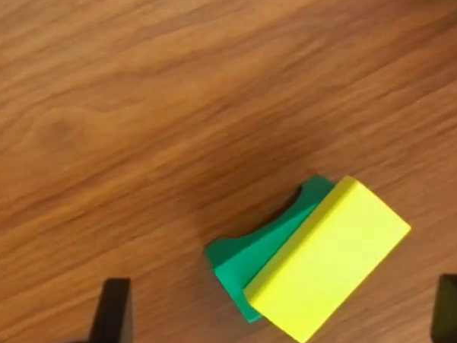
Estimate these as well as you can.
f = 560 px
From the image, the width of the yellow block at (341,242) is estimated at 0.031 metres.
Measured along its longest side, the yellow block at (341,242) is about 0.062 metres.
The distance from the camera to the yellow block at (341,242) is 0.209 metres.
